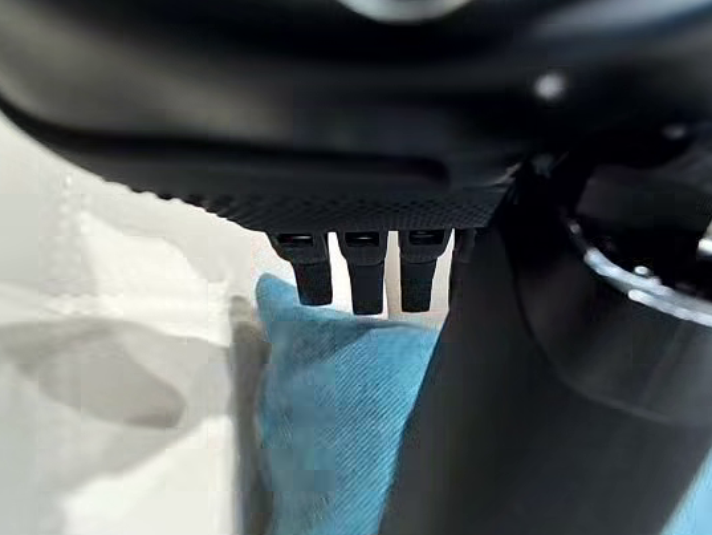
1. Distance of the spot at pixel (446, 211) from the lens? Answer in cm.
Roughly 8.4 cm from the viewpoint.
2. Distance of the spot at pixel (106, 146) from the lens? Answer in cm.
Roughly 6.8 cm from the viewpoint.
3. Distance of the spot at pixel (409, 499) from the lens? Answer in cm.
Roughly 8.7 cm from the viewpoint.
4. Distance of the spot at pixel (169, 316) from the lens? Answer in cm.
Roughly 22.8 cm from the viewpoint.
5. Distance of the spot at pixel (597, 481) from the lens? Answer in cm.
Roughly 6.0 cm from the viewpoint.
